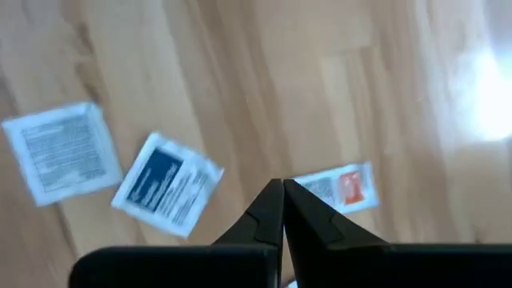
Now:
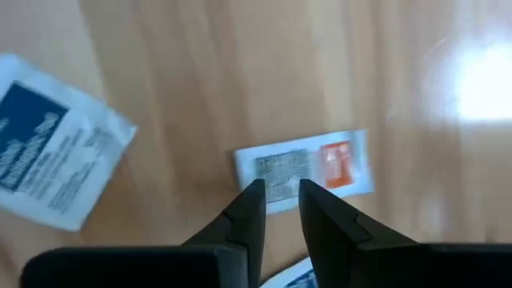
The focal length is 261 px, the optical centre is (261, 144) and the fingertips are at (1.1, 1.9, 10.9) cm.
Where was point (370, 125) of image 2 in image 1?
[373, 159]
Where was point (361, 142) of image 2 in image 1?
[367, 171]
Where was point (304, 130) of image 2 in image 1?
[328, 164]
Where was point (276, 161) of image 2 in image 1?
[310, 186]
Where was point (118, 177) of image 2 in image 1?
[211, 203]
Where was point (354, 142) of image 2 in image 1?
[363, 171]
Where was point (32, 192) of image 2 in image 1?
[163, 213]
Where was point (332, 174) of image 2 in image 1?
[349, 193]
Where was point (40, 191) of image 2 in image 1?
[167, 212]
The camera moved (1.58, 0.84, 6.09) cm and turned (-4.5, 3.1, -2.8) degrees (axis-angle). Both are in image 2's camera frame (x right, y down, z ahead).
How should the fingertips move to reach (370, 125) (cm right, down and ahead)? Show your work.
Match in image 1: (373, 159)
Lens distortion: small
Corrected for the turn = (373, 159) rotated by (4.5, -3.1, 2.8) degrees = (356, 143)
Parallax in y = 143 - 125 = 18 px
Pixels from centre = 143 - 144 = -1 px
Depth = (focal length · move down - pixels from centre · move ahead) / parallax = (261 · 0.84 - (-1) · 6.09) / 18 = (219.24 - (-6.09)) / 18 = 225.33 / 18 = 12.5 cm
Right of the camera = (x - centre x) · depth / focal length = (370 - 261) · 12.5 / 261 = 5.2 cm
Down from the camera = (y - centre y) · depth / focal length = (125 - 144) · 12.5 / 261 = -0.9 cm
From the fingertips = (right, down, depth) - fingertips = (5.2, -0.9, 12.5) - (1.1, 1.9, 10.9) = (4.1, -2.8, 1.6) cm
Would the fingertips close on that exact spot? no
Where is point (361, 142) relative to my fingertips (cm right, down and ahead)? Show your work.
Match in image 1: (367, 171)
Lens distortion: small
Corrected for the turn = (367, 171) rotated by (4.5, -3.1, 2.8) degrees = (349, 155)
Parallax in y = 155 - 142 = 13 px
Pixels from centre = 155 - 144 = 11 px
Depth = (focal length · move down - pixels from centre · move ahead) / parallax = (261 · 0.84 - 11 · 6.09) / 13 = (219.24 - 66.99) / 13 = 152.25 / 13 = 11.7 cm
Right of the camera = (x - centre x) · depth / focal length = (361 - 261) · 11.7 / 261 = 4.5 cm
Down from the camera = (y - centre y) · depth / focal length = (142 - 144) · 11.7 / 261 = -0.1 cm
From the fingertips = (right, down, depth) - fingertips = (4.5, -0.1, 11.7) - (1.1, 1.9, 10.9) = (3.4, -2.0, 0.8) cm
Would the fingertips close on that exact spot? maybe
